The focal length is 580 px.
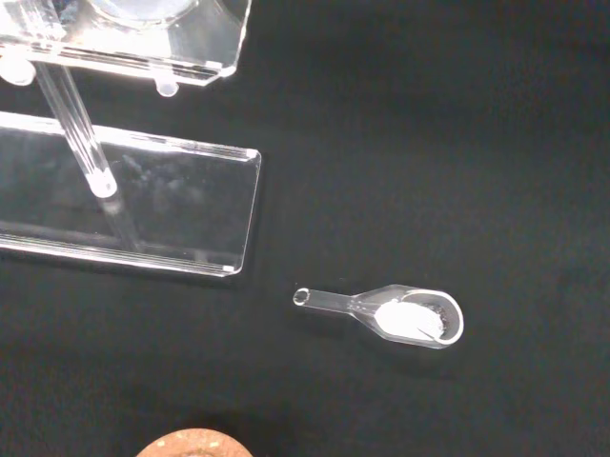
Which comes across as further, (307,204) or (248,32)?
(248,32)

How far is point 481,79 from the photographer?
0.470 meters

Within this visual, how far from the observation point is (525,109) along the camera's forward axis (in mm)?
461

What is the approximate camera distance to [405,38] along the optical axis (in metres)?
0.481

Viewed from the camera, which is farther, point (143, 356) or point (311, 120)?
point (311, 120)

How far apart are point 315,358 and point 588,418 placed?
171mm

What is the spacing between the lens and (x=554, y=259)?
0.406 m

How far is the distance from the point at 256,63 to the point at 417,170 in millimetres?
151

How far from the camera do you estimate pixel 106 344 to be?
0.352 meters

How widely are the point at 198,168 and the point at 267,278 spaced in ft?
0.310

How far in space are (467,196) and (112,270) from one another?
0.249 m

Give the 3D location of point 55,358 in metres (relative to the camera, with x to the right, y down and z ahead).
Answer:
(-0.148, 0.076, 0.346)

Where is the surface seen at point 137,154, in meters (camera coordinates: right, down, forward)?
(-0.119, -0.052, 0.409)

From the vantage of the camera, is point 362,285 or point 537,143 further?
point 537,143

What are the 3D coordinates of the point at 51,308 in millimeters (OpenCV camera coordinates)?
(-156, 49, 358)

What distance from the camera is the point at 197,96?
17.19 inches

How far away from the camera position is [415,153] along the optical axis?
1.420 ft

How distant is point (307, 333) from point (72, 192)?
18.3 centimetres

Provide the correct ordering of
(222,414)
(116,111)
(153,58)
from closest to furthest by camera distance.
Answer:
(153,58) < (222,414) < (116,111)

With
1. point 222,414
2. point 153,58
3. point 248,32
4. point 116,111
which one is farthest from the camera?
point 248,32

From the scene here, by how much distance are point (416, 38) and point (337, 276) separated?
22.3cm

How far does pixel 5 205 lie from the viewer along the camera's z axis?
1.259ft

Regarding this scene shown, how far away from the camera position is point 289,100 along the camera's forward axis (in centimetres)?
44.3
